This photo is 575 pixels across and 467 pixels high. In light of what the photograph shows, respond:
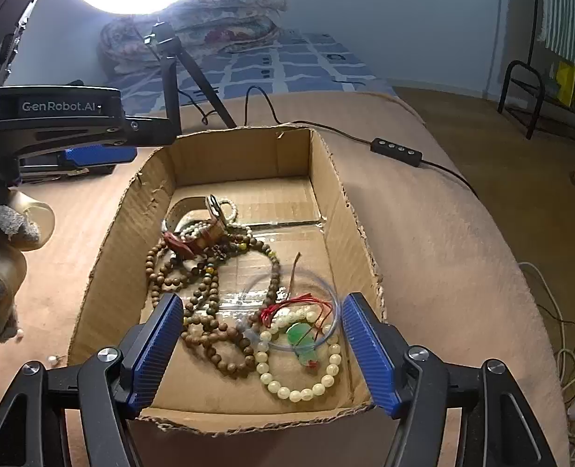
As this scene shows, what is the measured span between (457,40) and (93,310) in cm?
198.7

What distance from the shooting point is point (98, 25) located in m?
0.72

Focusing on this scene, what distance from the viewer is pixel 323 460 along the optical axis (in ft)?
0.44

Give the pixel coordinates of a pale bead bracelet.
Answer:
(302,360)

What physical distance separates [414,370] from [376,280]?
0.271 feet

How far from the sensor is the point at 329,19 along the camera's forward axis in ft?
3.92

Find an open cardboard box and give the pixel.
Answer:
[325,174]

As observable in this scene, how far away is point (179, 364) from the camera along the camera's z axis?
0.17 meters

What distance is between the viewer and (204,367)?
0.17m

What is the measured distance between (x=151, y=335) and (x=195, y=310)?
0.404ft

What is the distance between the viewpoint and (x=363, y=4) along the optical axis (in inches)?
44.16

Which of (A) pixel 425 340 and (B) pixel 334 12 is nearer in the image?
(A) pixel 425 340

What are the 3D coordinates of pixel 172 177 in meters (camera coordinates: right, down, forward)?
(-0.127, -0.062, 0.295)

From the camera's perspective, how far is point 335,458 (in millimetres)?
135

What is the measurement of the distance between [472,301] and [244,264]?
0.20m

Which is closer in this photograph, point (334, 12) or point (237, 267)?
point (237, 267)

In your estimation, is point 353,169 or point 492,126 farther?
point 492,126

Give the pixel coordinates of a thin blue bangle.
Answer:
(292, 314)

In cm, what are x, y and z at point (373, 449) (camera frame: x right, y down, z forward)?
(5.7, 13.5, 13.6)

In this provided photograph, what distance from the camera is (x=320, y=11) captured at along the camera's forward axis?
1.16 m

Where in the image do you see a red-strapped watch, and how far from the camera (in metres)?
(204, 234), 0.220 metres
